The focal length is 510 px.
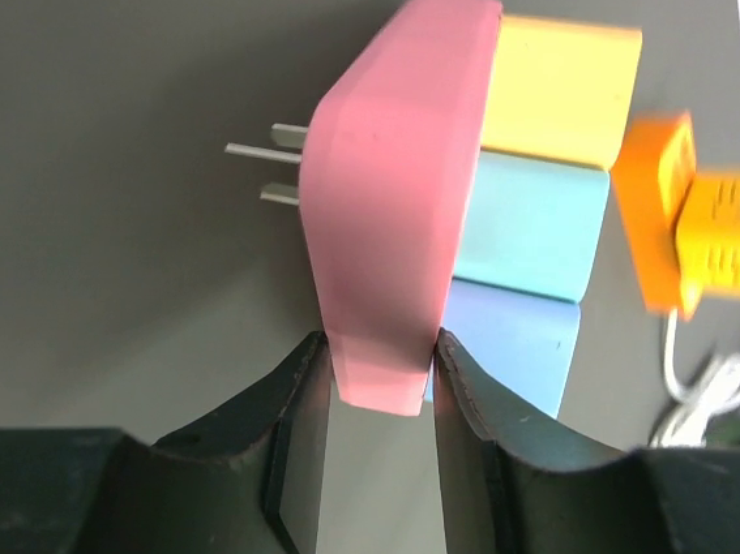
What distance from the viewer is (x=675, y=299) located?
0.373 meters

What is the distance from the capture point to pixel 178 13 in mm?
142

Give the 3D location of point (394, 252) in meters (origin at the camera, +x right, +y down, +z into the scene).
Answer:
(0.005, -0.005, 0.094)

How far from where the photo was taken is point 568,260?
0.146m

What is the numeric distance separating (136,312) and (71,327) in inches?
0.68

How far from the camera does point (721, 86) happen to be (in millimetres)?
424

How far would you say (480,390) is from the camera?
98 mm

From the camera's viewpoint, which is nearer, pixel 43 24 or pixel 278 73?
pixel 43 24

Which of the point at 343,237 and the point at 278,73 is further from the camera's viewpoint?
the point at 278,73

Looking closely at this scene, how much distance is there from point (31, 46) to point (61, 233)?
46 mm

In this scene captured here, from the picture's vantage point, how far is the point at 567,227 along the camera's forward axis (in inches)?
5.71

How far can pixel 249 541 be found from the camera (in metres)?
0.064

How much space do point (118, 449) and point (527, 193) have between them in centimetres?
13.2

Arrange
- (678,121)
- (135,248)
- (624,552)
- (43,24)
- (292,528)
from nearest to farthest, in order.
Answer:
1. (624,552)
2. (292,528)
3. (43,24)
4. (135,248)
5. (678,121)

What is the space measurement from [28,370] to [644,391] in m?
0.455

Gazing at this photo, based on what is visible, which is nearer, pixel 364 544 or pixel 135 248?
pixel 135 248

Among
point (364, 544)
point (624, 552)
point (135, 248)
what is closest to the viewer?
point (624, 552)

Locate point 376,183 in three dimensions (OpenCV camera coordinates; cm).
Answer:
(0.1, -1.5, 8.4)

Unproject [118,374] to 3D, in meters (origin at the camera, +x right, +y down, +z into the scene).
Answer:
(-0.074, 0.029, 0.150)

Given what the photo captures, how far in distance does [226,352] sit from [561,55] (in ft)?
0.454

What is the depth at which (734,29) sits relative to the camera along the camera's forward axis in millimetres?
418

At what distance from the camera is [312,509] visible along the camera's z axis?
0.111 metres

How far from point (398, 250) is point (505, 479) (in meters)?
0.045
